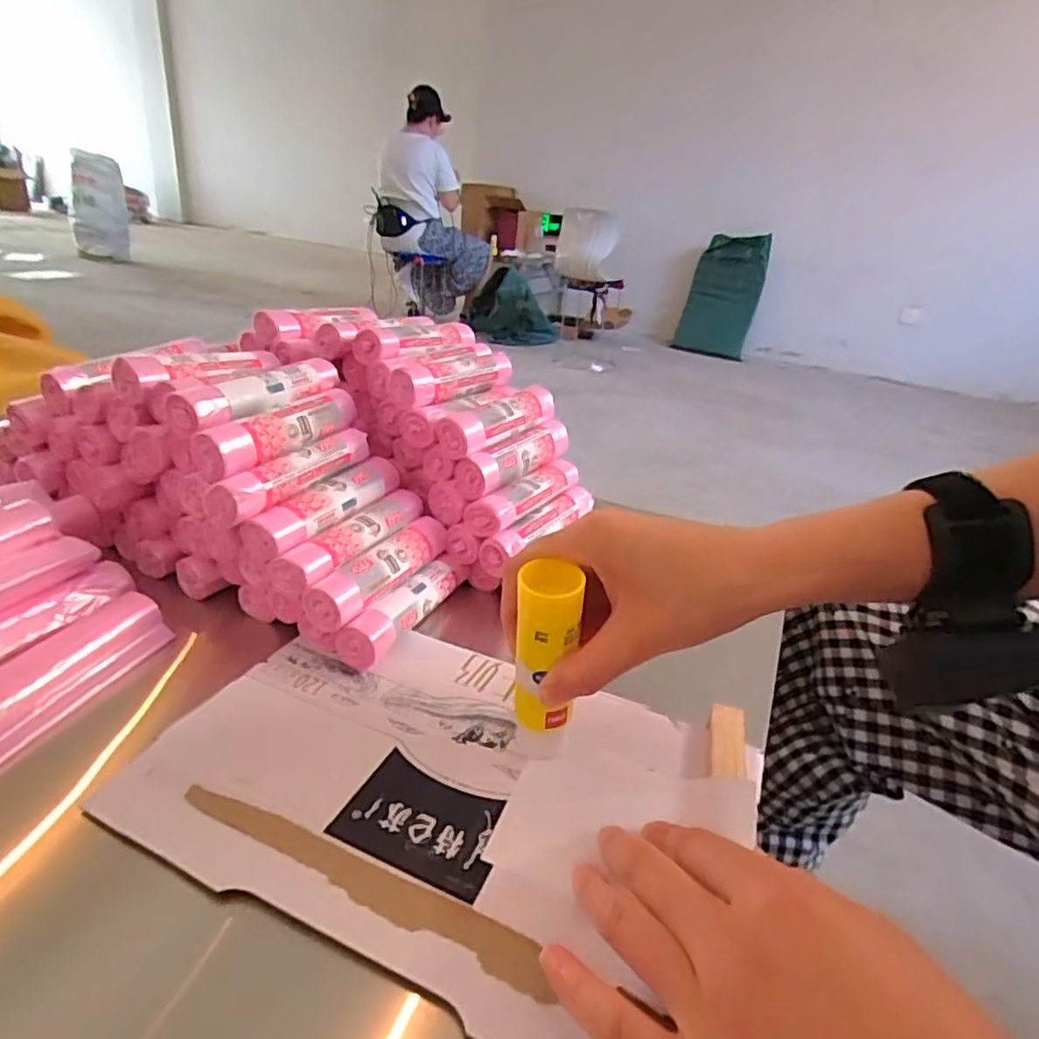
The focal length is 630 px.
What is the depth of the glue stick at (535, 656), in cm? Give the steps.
Edges: (551, 559), (546, 757)
Actual size ≈ 9.5 cm
Apparent size = √((551 − 546)² + (757 − 559)²) = 198 px
Depth = focal length × actual size / apparent size = 630 × 9.5 / 198 = 30.2 cm
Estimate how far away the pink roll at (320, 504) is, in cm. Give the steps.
Edges: (242, 551), (393, 464)
Actual size ≈ 11.4 cm
Apparent size = √((393 − 242)² + (551 − 464)²) = 174 px
Depth = focal length × actual size / apparent size = 630 × 11.4 / 174 = 41.3 cm
